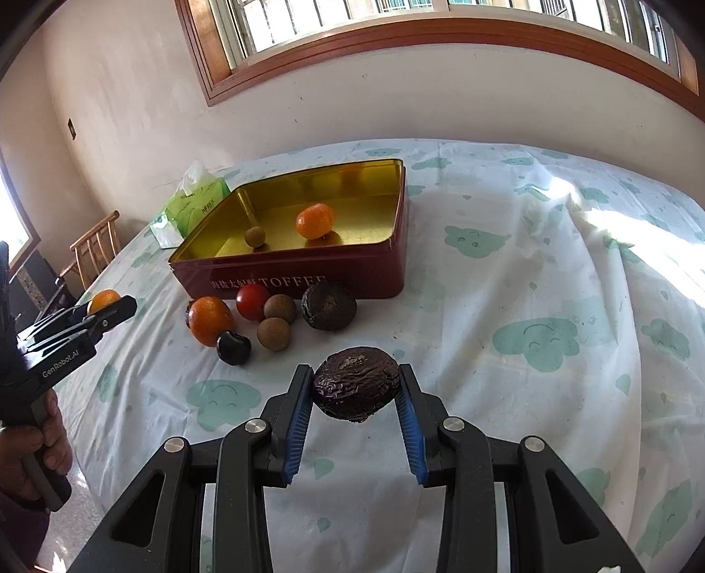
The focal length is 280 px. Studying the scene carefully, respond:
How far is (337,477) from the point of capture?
4.86 inches

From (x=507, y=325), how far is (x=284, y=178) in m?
0.313

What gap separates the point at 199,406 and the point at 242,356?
0.055m

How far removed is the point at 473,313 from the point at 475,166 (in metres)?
0.296

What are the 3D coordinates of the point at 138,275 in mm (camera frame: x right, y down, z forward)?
(-359, -25, 365)

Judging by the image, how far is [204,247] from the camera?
30.5 centimetres

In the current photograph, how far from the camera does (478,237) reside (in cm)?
24.5

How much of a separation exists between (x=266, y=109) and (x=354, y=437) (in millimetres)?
867

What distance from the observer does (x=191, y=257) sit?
0.924 ft

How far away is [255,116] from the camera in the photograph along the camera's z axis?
28.27 inches

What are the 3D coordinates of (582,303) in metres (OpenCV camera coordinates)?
(0.179, 0.010, 0.161)

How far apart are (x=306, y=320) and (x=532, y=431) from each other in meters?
0.164

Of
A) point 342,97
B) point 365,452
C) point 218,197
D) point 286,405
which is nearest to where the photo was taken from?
point 286,405

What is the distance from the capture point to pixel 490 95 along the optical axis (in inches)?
17.83

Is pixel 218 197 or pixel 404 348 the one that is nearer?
pixel 404 348

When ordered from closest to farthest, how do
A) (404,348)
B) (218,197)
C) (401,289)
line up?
(404,348), (401,289), (218,197)

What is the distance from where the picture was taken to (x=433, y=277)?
0.715ft

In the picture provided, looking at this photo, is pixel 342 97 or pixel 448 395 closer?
pixel 448 395

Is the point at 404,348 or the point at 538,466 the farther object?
the point at 404,348

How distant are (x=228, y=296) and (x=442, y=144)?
454 millimetres

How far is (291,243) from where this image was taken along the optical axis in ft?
0.992

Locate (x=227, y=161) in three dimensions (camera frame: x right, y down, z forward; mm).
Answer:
(-464, -471, 890)

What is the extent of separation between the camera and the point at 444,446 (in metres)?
0.068
